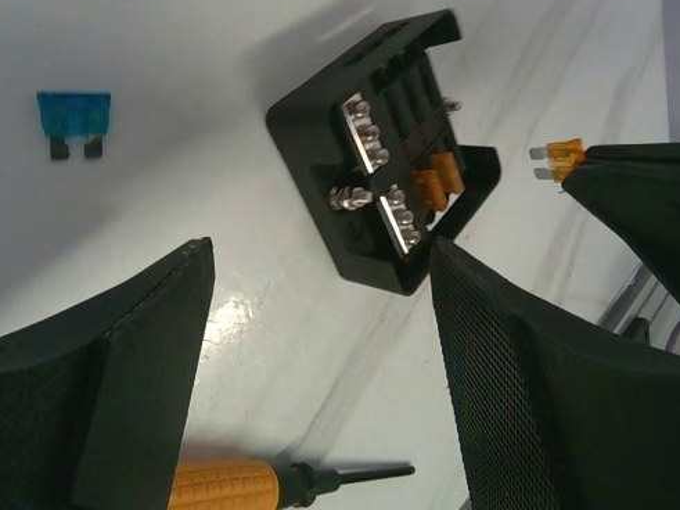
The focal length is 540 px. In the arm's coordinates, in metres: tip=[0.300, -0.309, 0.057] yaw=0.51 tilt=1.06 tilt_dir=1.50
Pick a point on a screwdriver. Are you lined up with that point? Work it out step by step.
Screwdriver: at (205, 485)
Going straight down, the gripper lands at: (204, 226)
Gap right in the image ~ -0.013 m
Gap up in the image ~ -0.078 m
Image right, in the arm's axes = (cos(yaw), sin(yaw)) = (cos(0.51), sin(0.51)) = (0.873, 0.488)
Image up, in the arm's axes = (-sin(yaw), cos(yaw)) = (-0.488, 0.873)
Move = gap right * image right + gap up * image up = -0.013 * (0.873, 0.488) + (-0.078) * (-0.488, 0.873) = (0.027, -0.074) m
Goal = tip + move = (0.300, -0.309) + (0.027, -0.074) = (0.327, -0.383) m
Distance to move = sqrt(0.027**2 + (-0.074)**2) = 0.079 m
Lined up (within 0.02 m)? 0.079 >= 0.02, so no
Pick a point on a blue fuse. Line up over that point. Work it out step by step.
Blue fuse: at (69, 114)
Going straight down, the gripper lands at: (204, 226)
Gap right in the image ~ -0.043 m
Gap up in the image ~ 0.036 m
Image right, in the arm's axes = (cos(yaw), sin(yaw)) = (cos(0.51), sin(0.51)) = (0.873, 0.488)
Image up, in the arm's axes = (-sin(yaw), cos(yaw)) = (-0.488, 0.873)
Move = gap right * image right + gap up * image up = -0.043 * (0.873, 0.488) + 0.036 * (-0.488, 0.873) = (-0.055, 0.010) m
Goal = tip + move = (0.300, -0.309) + (-0.055, 0.010) = (0.245, -0.299) m
Distance to move = sqrt((-0.055)**2 + 0.010**2) = 0.056 m
Lined up before the move (within 0.02 m)? 0.056 >= 0.02, so no
